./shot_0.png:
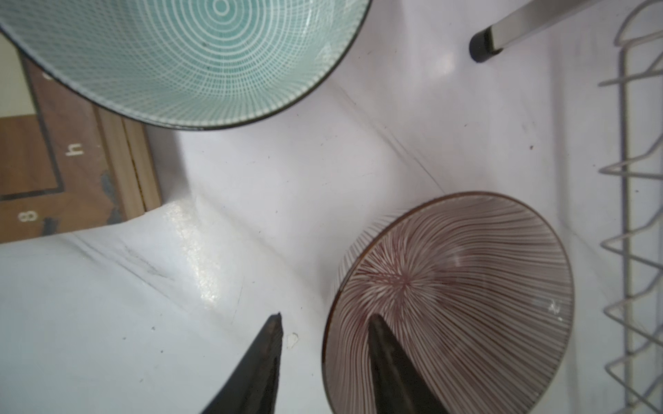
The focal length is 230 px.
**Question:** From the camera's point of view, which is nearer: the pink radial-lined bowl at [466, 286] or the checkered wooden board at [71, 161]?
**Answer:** The checkered wooden board.

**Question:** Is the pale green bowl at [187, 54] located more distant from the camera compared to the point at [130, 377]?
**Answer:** No.

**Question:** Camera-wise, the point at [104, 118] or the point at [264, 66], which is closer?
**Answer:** The point at [104, 118].

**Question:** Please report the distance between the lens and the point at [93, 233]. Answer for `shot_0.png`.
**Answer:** 12.2 centimetres.

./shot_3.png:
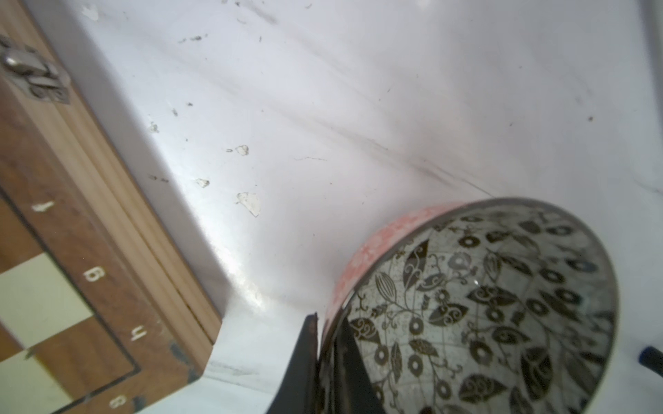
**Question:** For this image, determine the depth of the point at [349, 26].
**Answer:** 10.8 centimetres.

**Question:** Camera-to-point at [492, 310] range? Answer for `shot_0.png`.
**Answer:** 12.8 centimetres.

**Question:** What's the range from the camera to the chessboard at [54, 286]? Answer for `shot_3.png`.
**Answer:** 8.0 centimetres.

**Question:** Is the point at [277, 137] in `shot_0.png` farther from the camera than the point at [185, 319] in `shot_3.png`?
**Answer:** Yes.

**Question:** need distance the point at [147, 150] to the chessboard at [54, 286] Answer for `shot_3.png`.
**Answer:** 5.6 centimetres.

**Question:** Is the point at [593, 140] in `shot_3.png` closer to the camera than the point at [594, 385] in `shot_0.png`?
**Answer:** Yes.

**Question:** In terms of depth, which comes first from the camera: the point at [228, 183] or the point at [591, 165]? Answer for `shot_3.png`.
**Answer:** The point at [228, 183].

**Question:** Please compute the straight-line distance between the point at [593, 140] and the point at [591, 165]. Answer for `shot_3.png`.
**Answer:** 1.4 centimetres.

